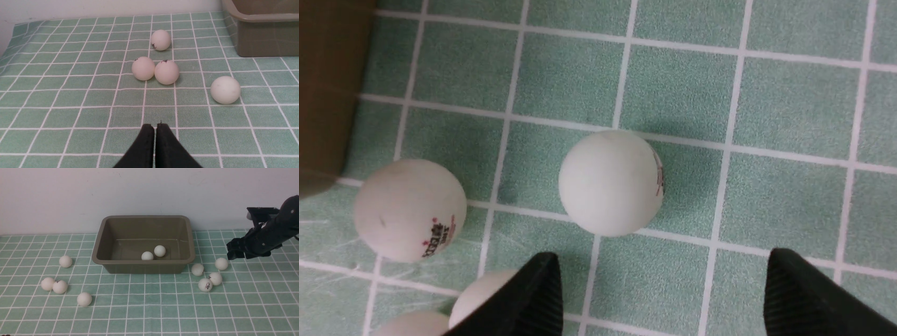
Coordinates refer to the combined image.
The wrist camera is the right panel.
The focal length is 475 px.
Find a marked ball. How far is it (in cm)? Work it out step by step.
Position in the image: (410, 209)
Opposite edges: (377, 171), (443, 249)
Size in pixels = √((443 - 377)² + (249 - 171)²) = 102 px
Actual size ≈ 3.8 cm
Distance from the camera = focal length · actual size / size in pixels = 475 · 3.8 / 102 = 17.7 cm
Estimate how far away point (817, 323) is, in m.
0.087
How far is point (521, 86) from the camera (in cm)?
20.8
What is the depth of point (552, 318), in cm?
10.8
